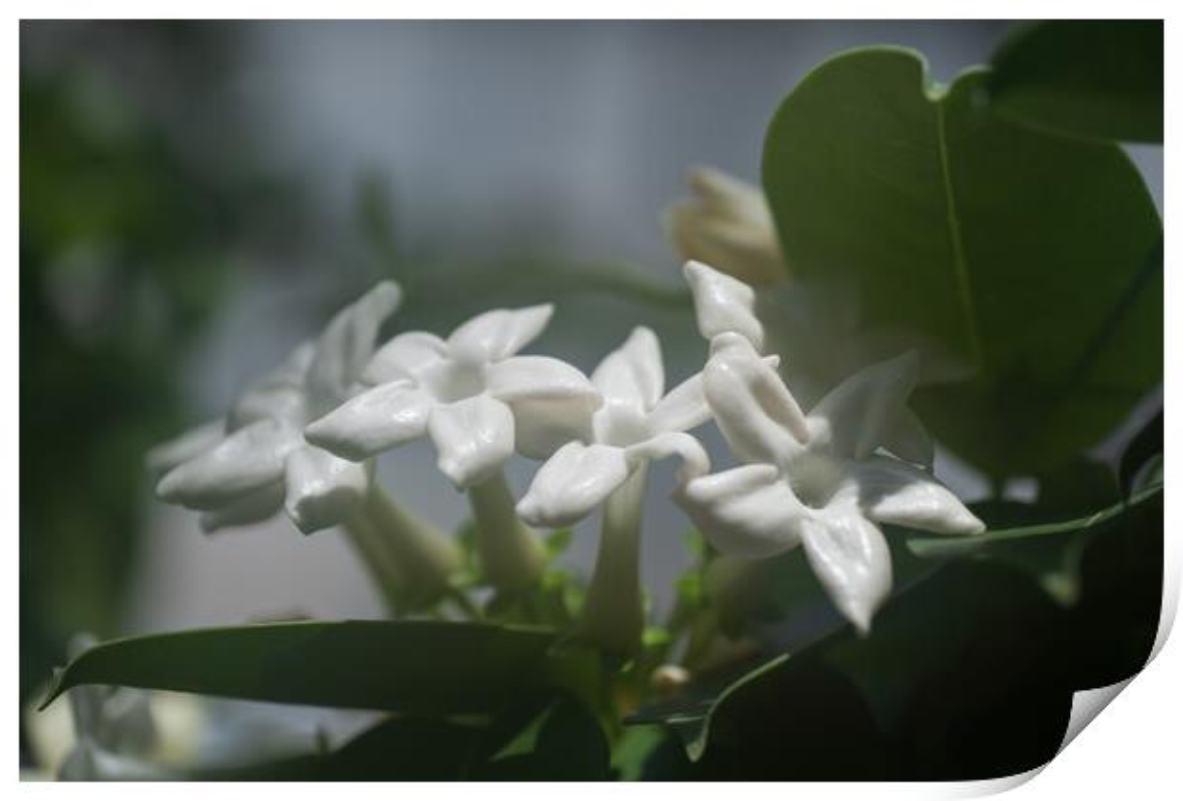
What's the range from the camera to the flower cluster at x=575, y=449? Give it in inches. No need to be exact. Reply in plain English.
Maybe 13 in.
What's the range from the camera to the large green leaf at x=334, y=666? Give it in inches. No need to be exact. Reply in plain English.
Maybe 13 in.
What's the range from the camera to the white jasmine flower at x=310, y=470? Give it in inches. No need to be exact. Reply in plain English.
Maybe 14 in.
